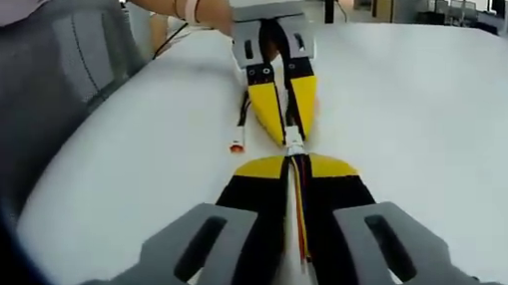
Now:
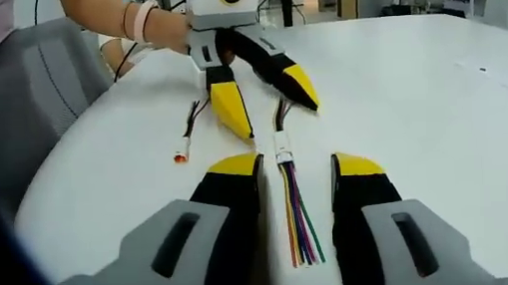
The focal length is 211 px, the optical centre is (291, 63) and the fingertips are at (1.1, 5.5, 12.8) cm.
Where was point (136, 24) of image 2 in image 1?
[187, 5]
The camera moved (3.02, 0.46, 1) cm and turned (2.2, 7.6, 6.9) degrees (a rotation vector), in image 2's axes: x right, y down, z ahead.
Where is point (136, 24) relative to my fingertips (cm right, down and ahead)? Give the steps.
Match in image 1: (187, 5)
Lens distortion: too large to triangulate
Depth ≈ 21.8 cm
Right of the camera ≈ -20.3 cm
Down from the camera ≈ -5.1 cm
Offset = (right, down, depth) - fingertips = (-20.3, -5.1, 21.8) - (1.1, 5.5, 12.8) = (-21.4, -10.6, 9.0) cm
Is that point where the fingertips would close? no
